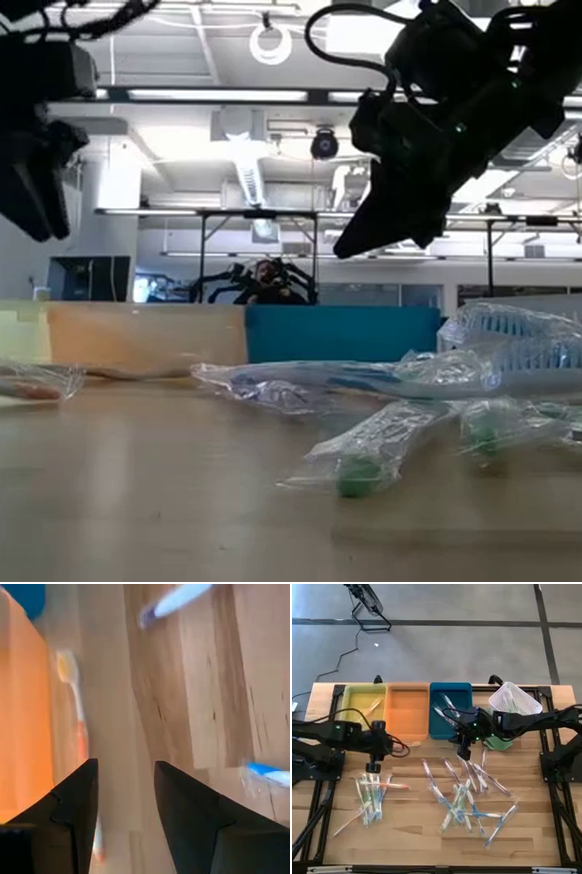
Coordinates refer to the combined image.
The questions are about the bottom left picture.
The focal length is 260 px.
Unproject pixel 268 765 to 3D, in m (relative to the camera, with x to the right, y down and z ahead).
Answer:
(0.091, 0.028, 0.212)

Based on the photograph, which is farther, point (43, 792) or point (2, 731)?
point (2, 731)

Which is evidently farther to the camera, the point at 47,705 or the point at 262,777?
the point at 47,705

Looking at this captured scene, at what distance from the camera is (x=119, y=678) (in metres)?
0.232

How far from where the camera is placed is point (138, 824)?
8.57 inches

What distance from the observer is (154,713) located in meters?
0.226

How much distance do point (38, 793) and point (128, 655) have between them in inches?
5.52

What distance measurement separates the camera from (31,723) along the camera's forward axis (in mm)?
191

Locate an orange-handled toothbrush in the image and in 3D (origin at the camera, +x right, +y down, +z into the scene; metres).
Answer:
(77, 705), at (-0.062, -0.022, 0.234)

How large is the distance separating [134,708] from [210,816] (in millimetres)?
170

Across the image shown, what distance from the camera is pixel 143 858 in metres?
0.214

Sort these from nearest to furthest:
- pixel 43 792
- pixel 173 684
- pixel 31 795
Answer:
1. pixel 31 795
2. pixel 43 792
3. pixel 173 684

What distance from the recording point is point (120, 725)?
0.228m

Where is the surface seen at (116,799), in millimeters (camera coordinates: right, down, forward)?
(-24, 60, 222)

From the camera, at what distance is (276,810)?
8.14 inches

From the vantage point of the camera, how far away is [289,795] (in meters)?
0.203

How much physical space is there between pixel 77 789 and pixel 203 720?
0.163 metres

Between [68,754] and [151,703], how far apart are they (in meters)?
0.087
